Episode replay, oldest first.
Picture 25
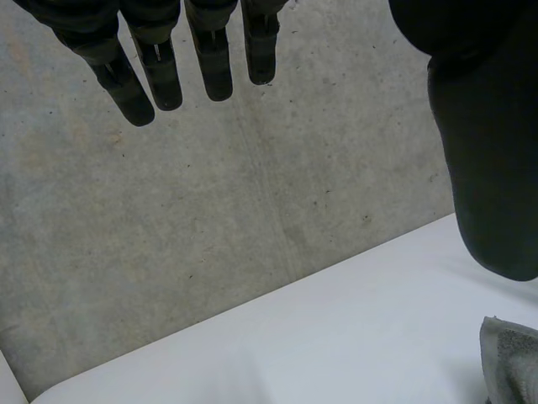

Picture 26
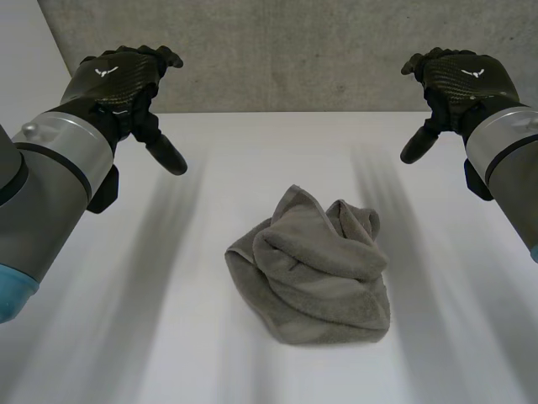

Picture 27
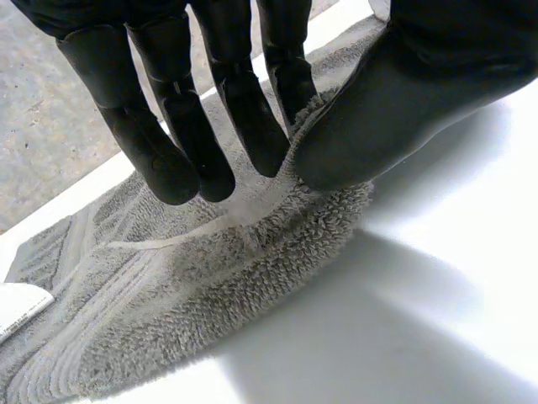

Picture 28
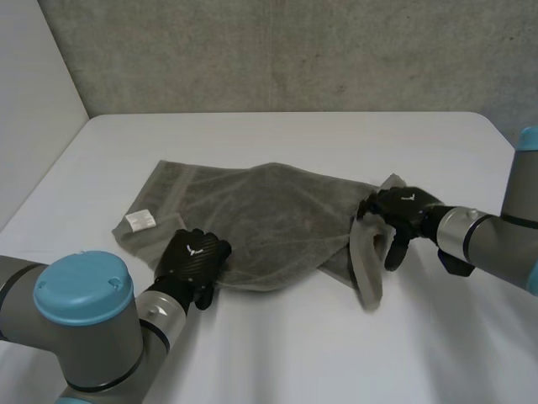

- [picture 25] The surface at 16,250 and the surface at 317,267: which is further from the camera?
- The surface at 317,267
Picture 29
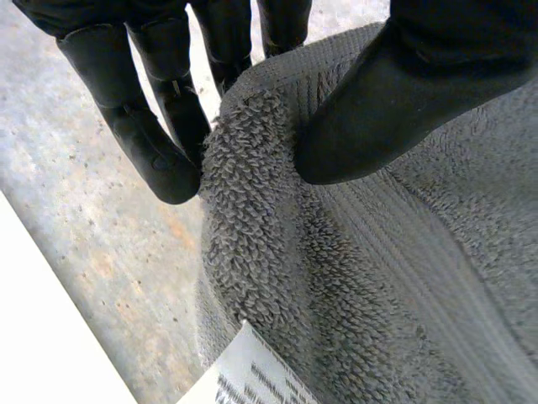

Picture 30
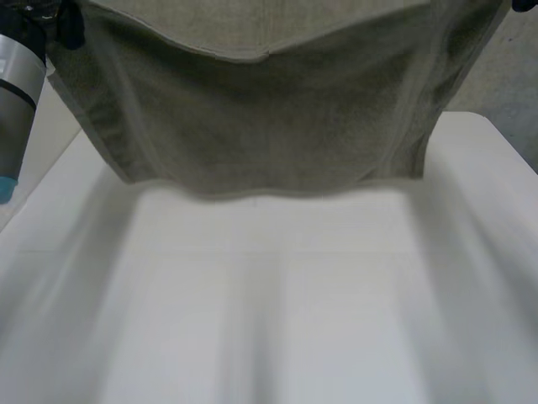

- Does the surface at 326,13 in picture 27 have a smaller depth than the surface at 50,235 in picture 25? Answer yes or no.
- No
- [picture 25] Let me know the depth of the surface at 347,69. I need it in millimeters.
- 732 millimeters
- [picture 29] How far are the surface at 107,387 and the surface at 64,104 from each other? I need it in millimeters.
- 527 millimeters
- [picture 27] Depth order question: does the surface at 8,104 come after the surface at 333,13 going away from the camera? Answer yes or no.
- No
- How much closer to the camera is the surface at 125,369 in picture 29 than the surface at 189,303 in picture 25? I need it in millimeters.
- 145 millimeters
